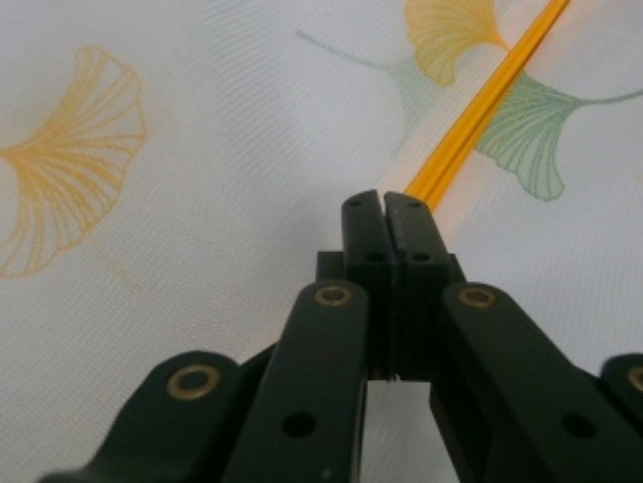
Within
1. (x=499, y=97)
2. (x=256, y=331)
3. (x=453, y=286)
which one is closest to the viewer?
(x=453, y=286)

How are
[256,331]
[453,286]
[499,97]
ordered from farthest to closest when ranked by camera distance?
[499,97] > [256,331] > [453,286]

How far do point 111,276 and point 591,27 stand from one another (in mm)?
170

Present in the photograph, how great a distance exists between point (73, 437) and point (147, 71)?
9.7 centimetres

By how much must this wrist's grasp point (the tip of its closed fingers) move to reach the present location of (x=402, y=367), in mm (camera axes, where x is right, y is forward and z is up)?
(3, -25, -28)

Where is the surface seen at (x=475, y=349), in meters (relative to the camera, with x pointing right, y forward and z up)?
(0.021, 0.059, -0.015)

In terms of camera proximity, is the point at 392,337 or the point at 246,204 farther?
the point at 246,204

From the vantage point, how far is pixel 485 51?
0.136 m

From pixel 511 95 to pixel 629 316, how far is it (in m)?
0.075

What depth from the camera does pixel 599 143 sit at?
5.18 inches

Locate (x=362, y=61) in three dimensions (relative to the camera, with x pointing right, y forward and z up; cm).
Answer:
(1.3, 13.1, 5.5)

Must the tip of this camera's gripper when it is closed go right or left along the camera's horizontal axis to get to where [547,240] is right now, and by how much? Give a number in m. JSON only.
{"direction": "right", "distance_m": 0.054}

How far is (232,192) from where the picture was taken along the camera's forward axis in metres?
0.123

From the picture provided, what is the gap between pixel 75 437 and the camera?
105 millimetres

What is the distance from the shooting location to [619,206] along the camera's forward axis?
127mm

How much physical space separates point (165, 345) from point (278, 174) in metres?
0.054

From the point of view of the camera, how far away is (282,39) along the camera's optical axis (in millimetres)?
131

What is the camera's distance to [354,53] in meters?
0.132

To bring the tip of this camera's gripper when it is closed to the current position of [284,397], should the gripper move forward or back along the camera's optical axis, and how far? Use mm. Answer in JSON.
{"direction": "back", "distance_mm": 56}

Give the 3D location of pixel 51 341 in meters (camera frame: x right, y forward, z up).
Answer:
(-0.065, 0.109, -0.024)

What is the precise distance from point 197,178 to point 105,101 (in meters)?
0.033

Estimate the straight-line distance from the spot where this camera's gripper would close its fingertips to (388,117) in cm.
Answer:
3.9

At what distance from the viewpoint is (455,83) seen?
132 mm

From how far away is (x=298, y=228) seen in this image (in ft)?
0.402

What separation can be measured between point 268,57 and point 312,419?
0.110 meters

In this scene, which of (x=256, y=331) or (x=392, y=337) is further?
(x=256, y=331)
